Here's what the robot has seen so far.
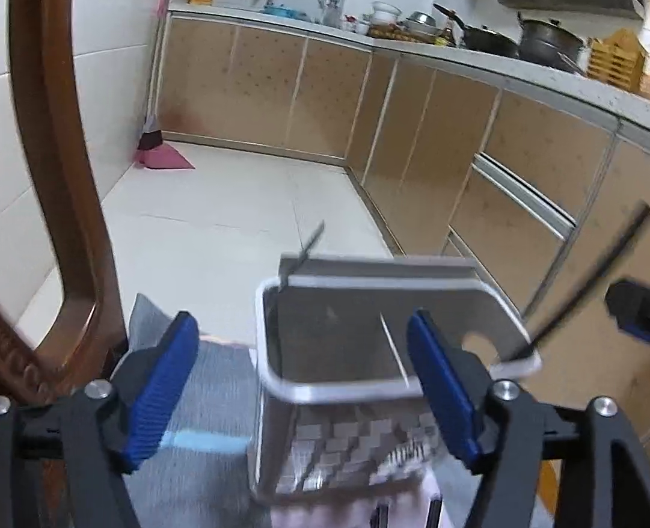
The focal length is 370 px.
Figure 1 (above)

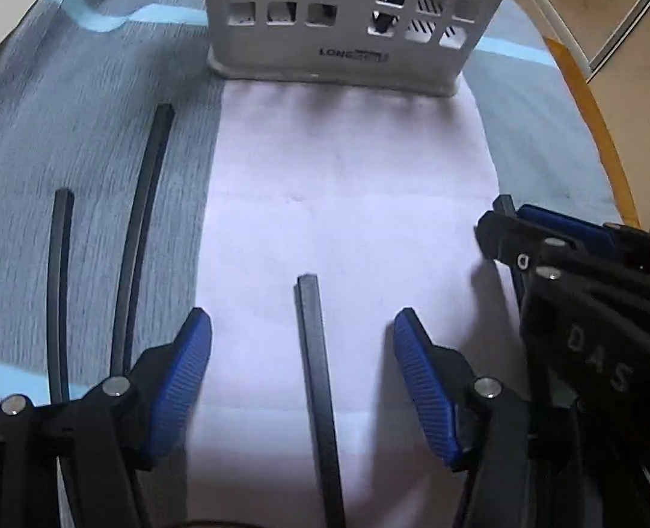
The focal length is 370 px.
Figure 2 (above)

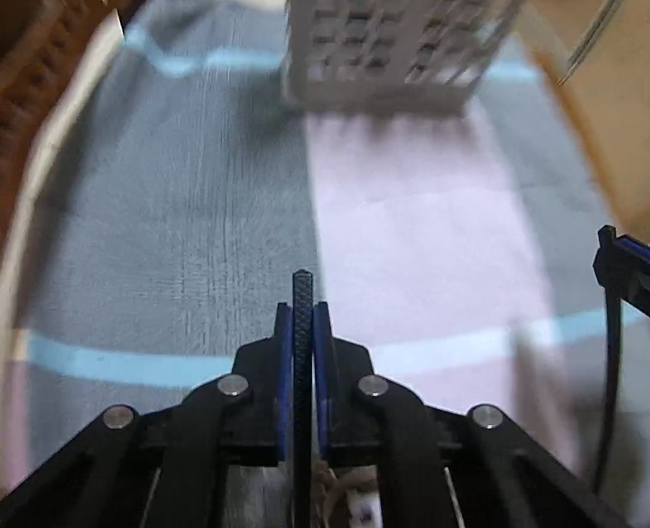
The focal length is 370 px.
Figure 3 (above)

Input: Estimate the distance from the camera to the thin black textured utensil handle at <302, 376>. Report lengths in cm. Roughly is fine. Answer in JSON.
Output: {"result_cm": 12}
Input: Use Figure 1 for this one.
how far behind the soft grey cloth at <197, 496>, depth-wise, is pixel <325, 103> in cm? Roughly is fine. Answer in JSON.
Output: {"result_cm": 174}
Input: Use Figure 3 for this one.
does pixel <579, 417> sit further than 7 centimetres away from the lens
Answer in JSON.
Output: {"result": true}
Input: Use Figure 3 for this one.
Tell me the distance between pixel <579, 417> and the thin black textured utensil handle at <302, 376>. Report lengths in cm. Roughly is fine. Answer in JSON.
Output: {"result_cm": 17}
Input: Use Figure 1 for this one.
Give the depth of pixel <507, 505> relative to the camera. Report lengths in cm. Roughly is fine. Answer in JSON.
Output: {"result_cm": 5}
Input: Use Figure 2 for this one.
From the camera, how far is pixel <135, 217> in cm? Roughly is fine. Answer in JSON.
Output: {"result_cm": 13}
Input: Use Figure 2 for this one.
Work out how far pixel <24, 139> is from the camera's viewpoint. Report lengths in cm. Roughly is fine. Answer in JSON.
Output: {"result_cm": 13}
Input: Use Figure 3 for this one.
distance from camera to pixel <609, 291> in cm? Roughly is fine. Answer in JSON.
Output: {"result_cm": 12}
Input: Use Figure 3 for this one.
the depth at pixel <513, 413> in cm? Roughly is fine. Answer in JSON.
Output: {"result_cm": 17}
